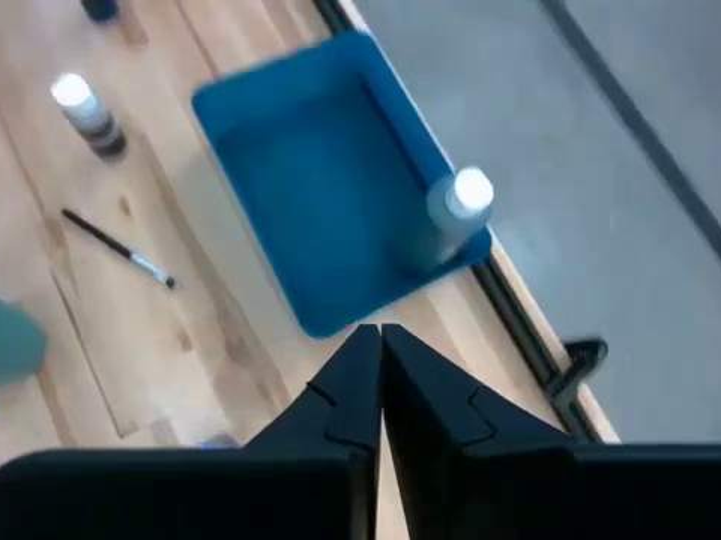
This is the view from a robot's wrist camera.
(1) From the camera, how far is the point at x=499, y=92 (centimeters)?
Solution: 157
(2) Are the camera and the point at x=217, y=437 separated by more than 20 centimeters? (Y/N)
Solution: Y
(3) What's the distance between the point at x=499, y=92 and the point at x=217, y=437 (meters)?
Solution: 1.46
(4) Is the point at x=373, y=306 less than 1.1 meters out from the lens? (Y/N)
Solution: Y
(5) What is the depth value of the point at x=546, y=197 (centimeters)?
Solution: 150
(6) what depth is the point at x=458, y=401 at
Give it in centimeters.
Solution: 7
